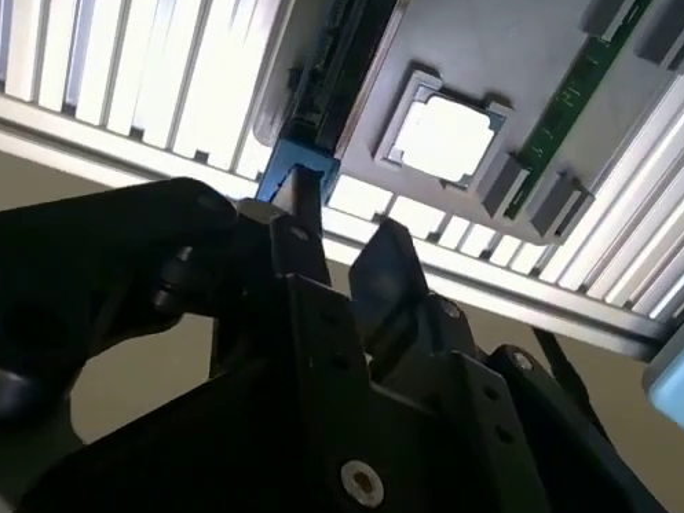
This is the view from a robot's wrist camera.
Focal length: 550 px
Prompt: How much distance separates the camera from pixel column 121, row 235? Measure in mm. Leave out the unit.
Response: 90

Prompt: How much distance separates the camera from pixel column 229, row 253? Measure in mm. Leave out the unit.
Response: 108

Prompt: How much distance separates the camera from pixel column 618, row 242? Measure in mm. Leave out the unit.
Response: 368

